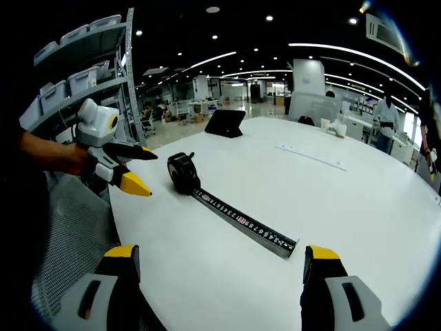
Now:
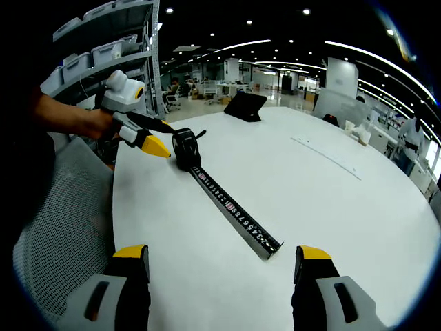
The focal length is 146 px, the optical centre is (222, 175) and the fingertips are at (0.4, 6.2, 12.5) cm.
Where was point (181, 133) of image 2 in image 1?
[178, 158]
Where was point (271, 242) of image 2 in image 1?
[287, 242]
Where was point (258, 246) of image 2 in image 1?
[277, 248]
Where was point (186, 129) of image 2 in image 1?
[181, 154]
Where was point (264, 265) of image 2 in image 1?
[285, 262]
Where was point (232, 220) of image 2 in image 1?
[247, 232]
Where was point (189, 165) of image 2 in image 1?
[190, 189]
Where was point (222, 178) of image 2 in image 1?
[225, 195]
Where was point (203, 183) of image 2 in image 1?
[209, 203]
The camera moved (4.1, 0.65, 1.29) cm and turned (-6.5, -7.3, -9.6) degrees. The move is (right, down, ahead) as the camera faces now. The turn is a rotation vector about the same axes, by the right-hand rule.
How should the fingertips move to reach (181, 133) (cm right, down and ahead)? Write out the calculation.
Match in image 1: (178, 158)
Lens distortion: small
With the camera's turn undone = (178, 158) rotated by (6.5, 7.3, 9.6) degrees = (202, 136)
Shift in x = 202 - 181 = 21 px
Pixels from centre = 202 - 222 = -20 px
Depth = (focal length × move right - pixels from centre × move ahead) / shift = (146 × 4.1 - (-20) × 1.29) / 21 = (598.6 - (-25.8)) / 21 = 624.4 / 21 = 29.7 cm
Right of the camera ≈ -8.9 cm
Down from the camera ≈ -9.1 cm
Offset = (right, down, depth) - fingertips = (-8.9, -9.1, 29.7) - (0.4, 6.2, 12.5) = (-9.3, -15.3, 17.2) cm
Between the fingers? no
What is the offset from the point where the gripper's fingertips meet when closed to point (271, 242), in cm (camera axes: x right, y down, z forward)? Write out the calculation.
Match in image 1: (287, 242)
Lens distortion: too large to triangulate
Depth by eye ≈ 17.4 cm
Right of the camera ≈ 6.5 cm
Down from the camera ≈ 8.9 cm
Offset = (right, down, depth) - fingertips = (6.5, 8.9, 17.4) - (0.4, 6.2, 12.5) = (6.1, 2.7, 4.9) cm
Between the fingers? no
